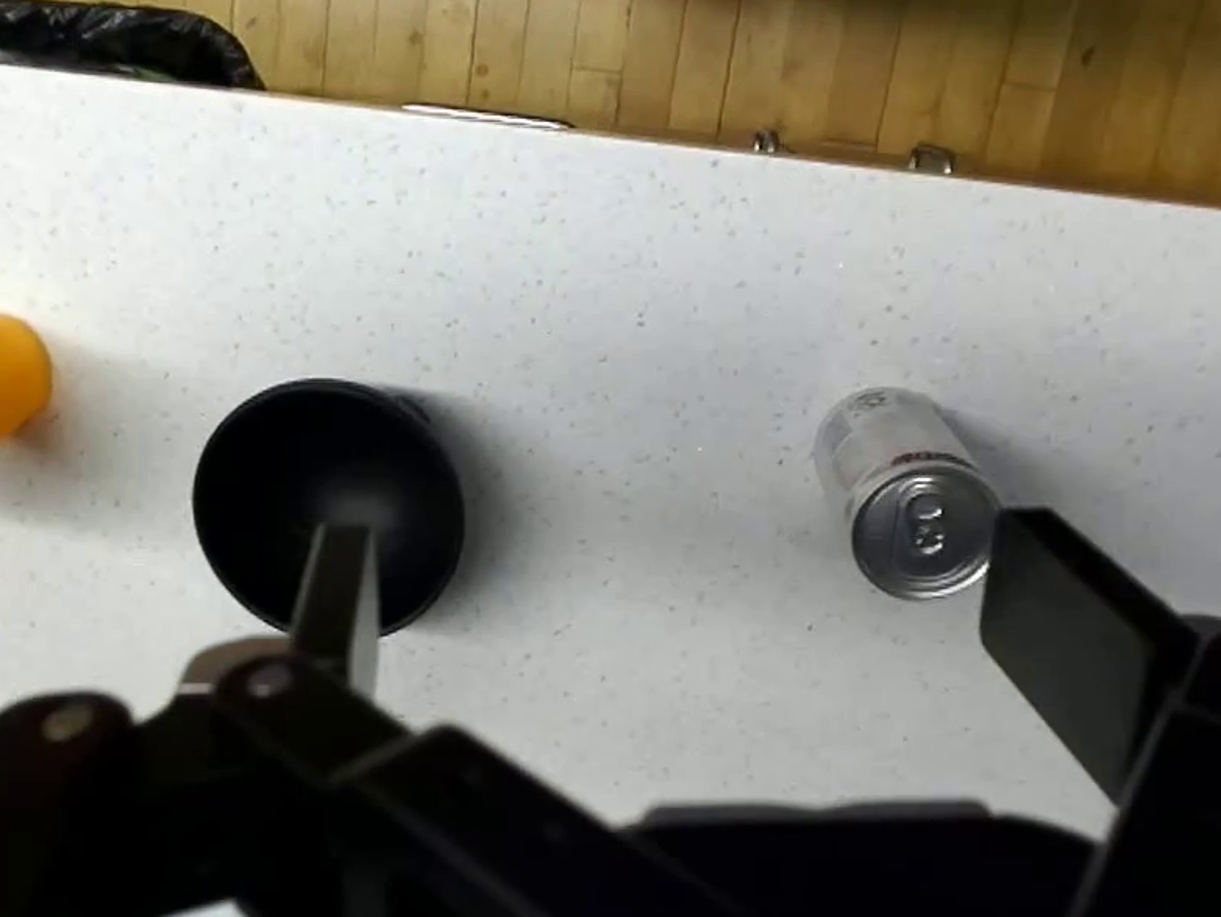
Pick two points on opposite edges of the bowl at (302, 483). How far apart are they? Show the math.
Real size ≈ 12.1 cm
Edge pixels: (192, 497), (466, 514)
Size in the image = sqrt((466 - 192)^2 + (514 - 497)^2) = 275 px
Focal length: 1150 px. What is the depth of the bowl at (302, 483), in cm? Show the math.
Depth = focal length * real size / size in the image = 1150 * 12.1 / 275 = 50.6 cm
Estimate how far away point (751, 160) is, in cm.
48.6
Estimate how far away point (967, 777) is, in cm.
55.4
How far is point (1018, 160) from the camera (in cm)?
126.7
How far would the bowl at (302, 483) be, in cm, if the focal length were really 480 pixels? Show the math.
Depth = focal length * real size / size in the image = 480 * 12.1 / 275 = 21.1 cm
